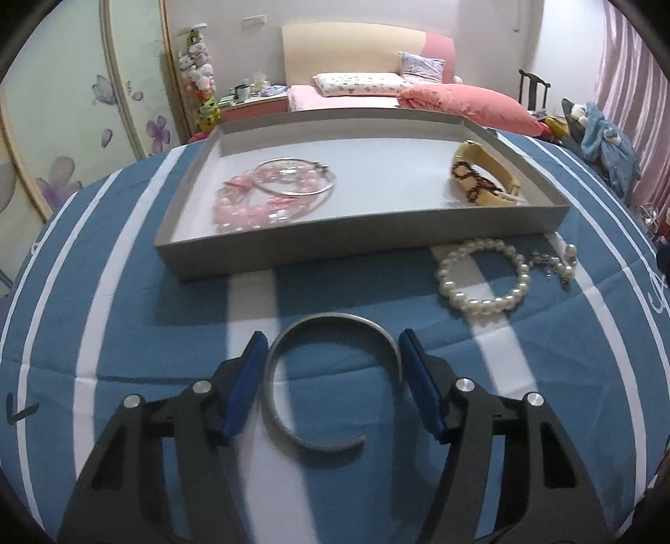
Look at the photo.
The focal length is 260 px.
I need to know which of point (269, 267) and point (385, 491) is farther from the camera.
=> Point (269, 267)
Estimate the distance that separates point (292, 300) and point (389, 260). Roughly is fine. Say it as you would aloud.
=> Six centimetres
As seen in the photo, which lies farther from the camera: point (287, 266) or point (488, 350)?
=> Point (287, 266)
